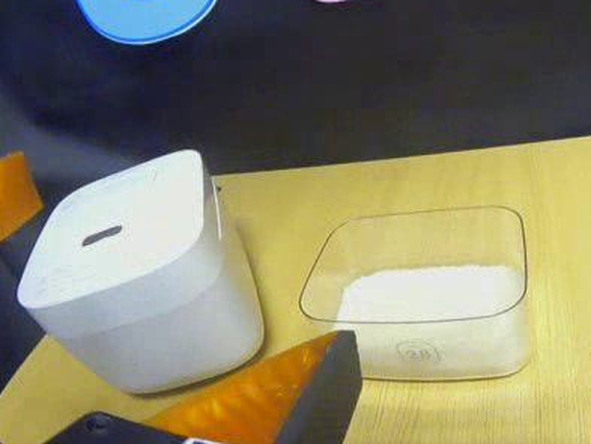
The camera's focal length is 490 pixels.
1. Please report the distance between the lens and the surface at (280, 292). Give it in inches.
24.9 in.
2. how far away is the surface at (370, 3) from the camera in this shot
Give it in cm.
56.9 cm.
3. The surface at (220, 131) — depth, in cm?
82.6 cm.
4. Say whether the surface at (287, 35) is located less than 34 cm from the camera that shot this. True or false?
False.
